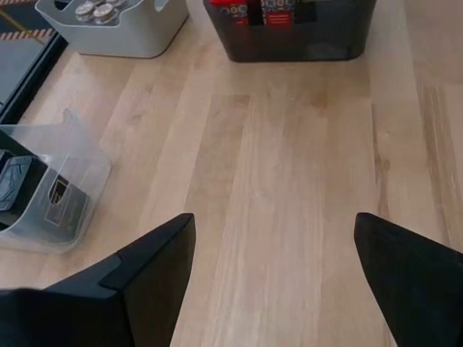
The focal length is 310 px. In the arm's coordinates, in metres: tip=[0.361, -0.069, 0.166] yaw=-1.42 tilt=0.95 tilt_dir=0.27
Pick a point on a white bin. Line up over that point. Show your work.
White bin: at (137, 37)
Where the gripper would land: (293, 317)
Error right in the picture ≈ -0.179 m
Error up in the picture ≈ 0.356 m
Picture right, in the arm's axes = (cos(yaw), sin(yaw)) = (cos(-1.42), sin(-1.42)) = (0.150, -0.989)
Picture up, in the arm's axes = (-sin(yaw), cos(yaw)) = (0.989, 0.150)
Move = error right × picture right + error up × picture up = -0.179 × (0.150, -0.989) + 0.356 × (0.989, 0.150) = (0.325, 0.230) m
New position = tip + move = (0.361, -0.069) + (0.325, 0.230) = (0.686, 0.161) m
Length of the move = √(0.325² + 0.230²) = 0.398 m
Lined up already (within 0.02 m)? 0.398 ≥ 0.02, so no
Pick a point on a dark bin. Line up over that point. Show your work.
Dark bin: at (328, 39)
Where the gripper would land: (293, 317)
Error right in the picture ≈ 0.069 m
Error up in the picture ≈ 0.287 m
Picture right, in the arm's axes = (cos(yaw), sin(yaw)) = (cos(-1.42), sin(-1.42)) = (0.150, -0.989)
Picture up, in the arm's axes = (-sin(yaw), cos(yaw)) = (0.989, 0.150)
Move = error right × picture right + error up × picture up = 0.069 × (0.150, -0.989) + 0.287 × (0.989, 0.150) = (0.294, -0.025) m
New position = tip + move = (0.361, -0.069) + (0.294, -0.025) = (0.655, -0.094) m
Length of the move = √(0.294² + (-0.025)²) = 0.295 m
Lined up already (within 0.02 m)? 0.295 ≥ 0.02, so no
